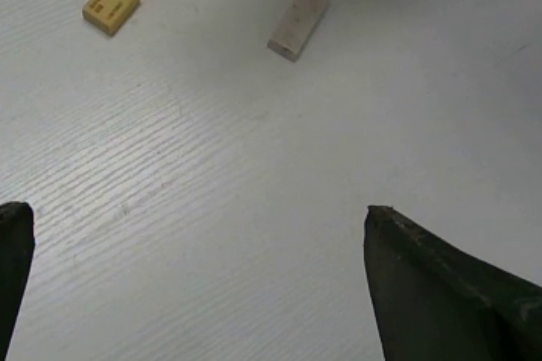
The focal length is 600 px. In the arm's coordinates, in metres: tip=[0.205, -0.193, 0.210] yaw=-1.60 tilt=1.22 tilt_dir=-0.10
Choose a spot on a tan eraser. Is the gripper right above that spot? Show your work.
Tan eraser: at (111, 3)
Spot straight below the gripper: (145, 294)
Gap right in the picture ≈ -0.029 m
Gap up in the picture ≈ 0.174 m
Picture right, in the arm's axes = (cos(yaw), sin(yaw)) = (cos(-1.60), sin(-1.60)) = (-0.029, -1.000)
Picture up, in the arm's axes = (-sin(yaw), cos(yaw)) = (1.000, -0.029)
Move = gap right * picture right + gap up * picture up = -0.029 * (-0.029, -1.000) + 0.174 * (1.000, -0.029) = (0.175, 0.024) m
New position = tip + move = (0.205, -0.193) + (0.175, 0.024) = (0.380, -0.169) m
Length of the move = sqrt(0.175^2 + 0.024^2) = 0.177 m
Lined up (within 0.02 m)? 0.177 >= 0.02, so no
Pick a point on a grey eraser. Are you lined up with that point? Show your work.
Grey eraser: at (299, 20)
Spot straight below the gripper: (145, 294)
Gap right in the picture ≈ 0.092 m
Gap up in the picture ≈ 0.175 m
Picture right, in the arm's axes = (cos(yaw), sin(yaw)) = (cos(-1.60), sin(-1.60)) = (-0.029, -1.000)
Picture up, in the arm's axes = (-sin(yaw), cos(yaw)) = (1.000, -0.029)
Move = gap right * picture right + gap up * picture up = 0.092 * (-0.029, -1.000) + 0.175 * (1.000, -0.029) = (0.172, -0.097) m
New position = tip + move = (0.205, -0.193) + (0.172, -0.097) = (0.377, -0.290) m
Length of the move = sqrt(0.172^2 + (-0.097)^2) = 0.197 m
Lined up (within 0.02 m)? 0.197 >= 0.02, so no
